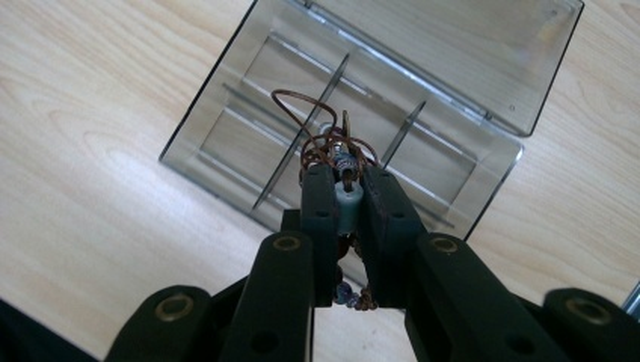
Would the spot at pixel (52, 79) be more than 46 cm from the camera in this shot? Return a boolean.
False
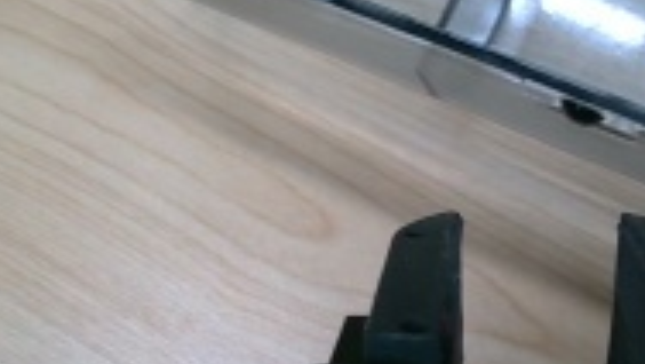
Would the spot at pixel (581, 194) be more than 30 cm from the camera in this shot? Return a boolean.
False
